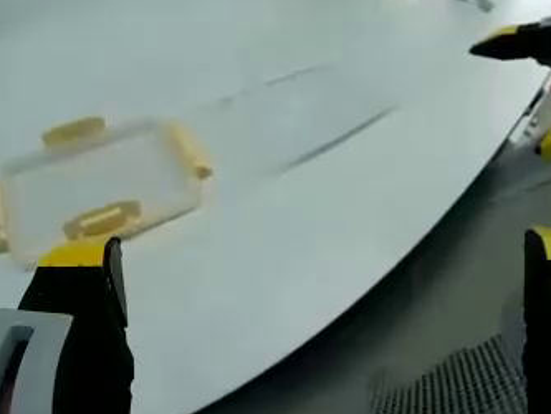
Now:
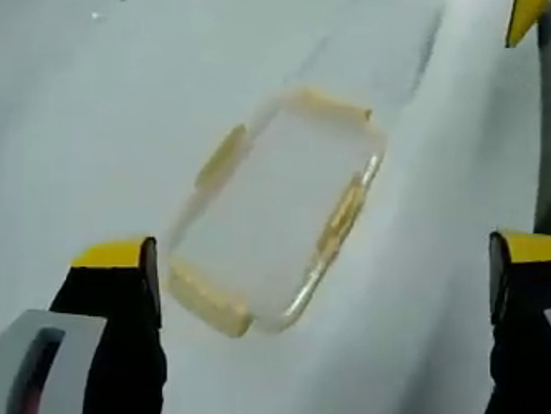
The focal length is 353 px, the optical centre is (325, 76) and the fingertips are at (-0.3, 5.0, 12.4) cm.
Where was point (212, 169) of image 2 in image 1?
[58, 137]
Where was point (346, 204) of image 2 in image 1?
[104, 216]
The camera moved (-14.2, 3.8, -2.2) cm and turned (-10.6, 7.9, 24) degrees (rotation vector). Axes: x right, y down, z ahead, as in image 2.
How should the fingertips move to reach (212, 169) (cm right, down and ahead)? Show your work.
Same point in image 1: (58, 137)
Lens distortion: too large to triangulate
Depth ~ 24.1 cm
Right of the camera ~ -8.2 cm
Down from the camera ~ 6.8 cm
From the fingertips = (right, down, depth) - fingertips = (-8.2, 6.8, 24.1) - (-0.3, 5.0, 12.4) = (-7.9, 1.8, 11.7) cm
Between the fingers? no
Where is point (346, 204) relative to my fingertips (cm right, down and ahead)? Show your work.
Same point in image 1: (104, 216)
Lens distortion: too large to triangulate
Depth ~ 21.0 cm
Right of the camera ~ 1.3 cm
Down from the camera ~ 8.0 cm
From the fingertips = (right, down, depth) - fingertips = (1.3, 8.0, 21.0) - (-0.3, 5.0, 12.4) = (1.6, 3.0, 8.6) cm
Between the fingers? no
